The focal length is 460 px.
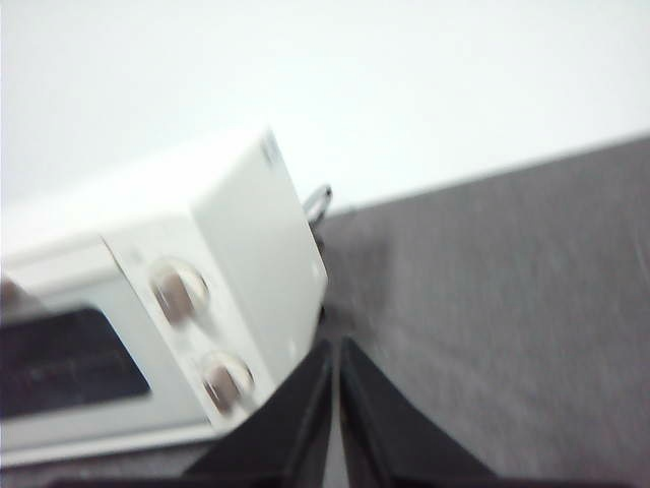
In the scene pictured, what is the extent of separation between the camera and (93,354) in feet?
1.10

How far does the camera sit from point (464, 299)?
448 millimetres

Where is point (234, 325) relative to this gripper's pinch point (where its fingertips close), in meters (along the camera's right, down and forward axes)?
(-0.067, 0.026, 0.183)

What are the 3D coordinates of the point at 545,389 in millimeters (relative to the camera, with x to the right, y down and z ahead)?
(150, 104, 325)

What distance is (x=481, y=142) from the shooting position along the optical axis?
672 mm

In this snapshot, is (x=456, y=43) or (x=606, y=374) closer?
(x=606, y=374)

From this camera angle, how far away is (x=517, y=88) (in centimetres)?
63.3

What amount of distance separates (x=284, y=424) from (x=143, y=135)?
73.3cm

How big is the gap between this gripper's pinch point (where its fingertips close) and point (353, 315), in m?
0.36

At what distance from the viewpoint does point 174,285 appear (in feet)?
0.94

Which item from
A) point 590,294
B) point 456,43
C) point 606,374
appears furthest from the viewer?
point 456,43

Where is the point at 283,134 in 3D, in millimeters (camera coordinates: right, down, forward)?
(-75, -164, 696)

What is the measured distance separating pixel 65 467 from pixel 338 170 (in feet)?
1.65

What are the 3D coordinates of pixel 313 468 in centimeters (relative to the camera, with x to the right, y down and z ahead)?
(-0.4, 4.5, 9.1)

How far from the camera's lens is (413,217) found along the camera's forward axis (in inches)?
25.78

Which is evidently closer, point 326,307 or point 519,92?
point 326,307

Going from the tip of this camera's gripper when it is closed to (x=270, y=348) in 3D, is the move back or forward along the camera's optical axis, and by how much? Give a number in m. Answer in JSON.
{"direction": "forward", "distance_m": 0.209}

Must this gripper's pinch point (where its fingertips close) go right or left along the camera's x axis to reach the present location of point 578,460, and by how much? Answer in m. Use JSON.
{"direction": "right", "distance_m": 0.145}

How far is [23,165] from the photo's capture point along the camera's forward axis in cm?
76.9

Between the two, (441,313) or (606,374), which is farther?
(441,313)

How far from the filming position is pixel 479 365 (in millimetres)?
365

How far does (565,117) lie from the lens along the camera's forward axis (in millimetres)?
644

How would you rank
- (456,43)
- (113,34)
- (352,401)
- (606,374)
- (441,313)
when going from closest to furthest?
(352,401) → (606,374) → (441,313) → (456,43) → (113,34)

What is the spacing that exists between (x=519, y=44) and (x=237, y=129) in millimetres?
413

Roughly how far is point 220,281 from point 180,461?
0.613ft

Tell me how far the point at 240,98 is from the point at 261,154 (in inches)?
12.49

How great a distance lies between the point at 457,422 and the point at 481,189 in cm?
41.6
